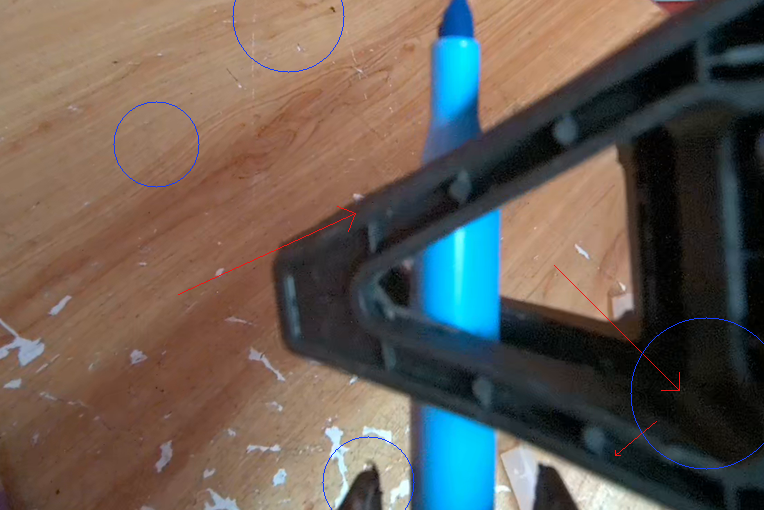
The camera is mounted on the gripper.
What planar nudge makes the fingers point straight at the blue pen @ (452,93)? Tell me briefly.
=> Shift 0.2 centimetres to the right and 6.9 centimetres up.
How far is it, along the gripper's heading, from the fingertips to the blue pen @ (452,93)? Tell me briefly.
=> That'd be 2.7 centimetres.
